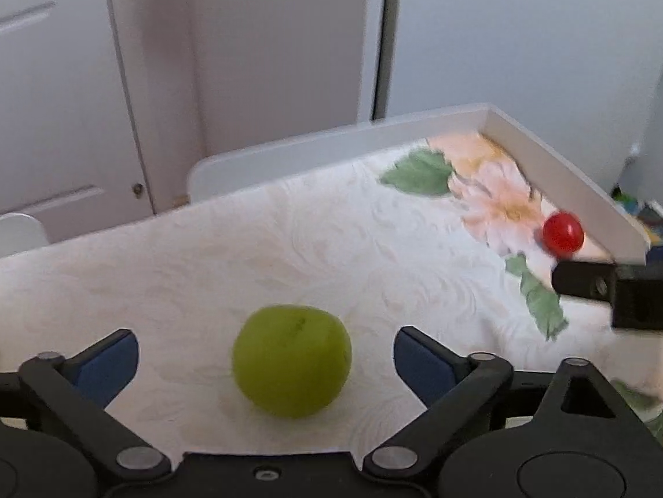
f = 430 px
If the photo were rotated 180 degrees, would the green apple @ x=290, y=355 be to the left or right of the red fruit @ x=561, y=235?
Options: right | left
right
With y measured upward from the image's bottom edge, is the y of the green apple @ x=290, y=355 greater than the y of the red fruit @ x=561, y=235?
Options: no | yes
no
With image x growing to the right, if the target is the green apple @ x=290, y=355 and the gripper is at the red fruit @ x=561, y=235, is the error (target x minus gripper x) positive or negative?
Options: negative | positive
negative
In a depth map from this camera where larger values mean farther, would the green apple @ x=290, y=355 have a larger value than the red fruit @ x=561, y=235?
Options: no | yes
no
